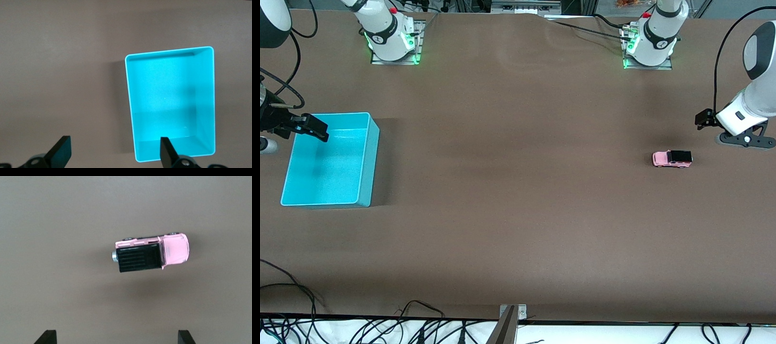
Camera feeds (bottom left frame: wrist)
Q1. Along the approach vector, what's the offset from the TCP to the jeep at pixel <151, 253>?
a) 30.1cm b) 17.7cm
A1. b

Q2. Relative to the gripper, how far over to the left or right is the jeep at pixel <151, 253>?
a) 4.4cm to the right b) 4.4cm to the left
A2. a

